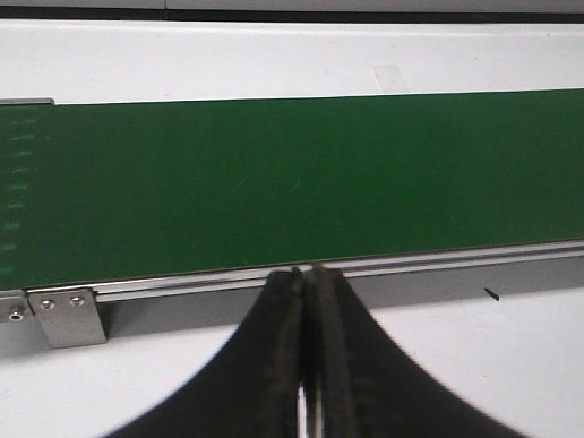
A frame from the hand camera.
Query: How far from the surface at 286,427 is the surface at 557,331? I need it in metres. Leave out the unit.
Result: 0.395
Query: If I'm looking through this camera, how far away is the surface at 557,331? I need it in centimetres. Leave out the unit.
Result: 41.0
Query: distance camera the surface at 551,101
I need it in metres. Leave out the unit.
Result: 0.460
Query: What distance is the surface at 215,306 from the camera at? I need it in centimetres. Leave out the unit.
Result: 39.5
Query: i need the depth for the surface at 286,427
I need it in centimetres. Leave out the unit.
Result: 7.0
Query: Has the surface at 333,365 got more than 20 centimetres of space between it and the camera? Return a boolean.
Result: False
